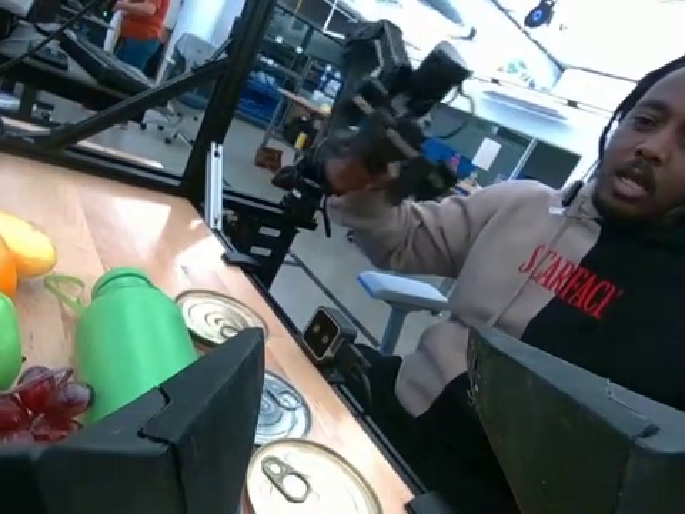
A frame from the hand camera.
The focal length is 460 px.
So how far away from us is the surface at <348, 353> in this picture, in centimeters? Leave out the unit.
Answer:
45.6
Do you have the person in sight?
Answer:
Yes
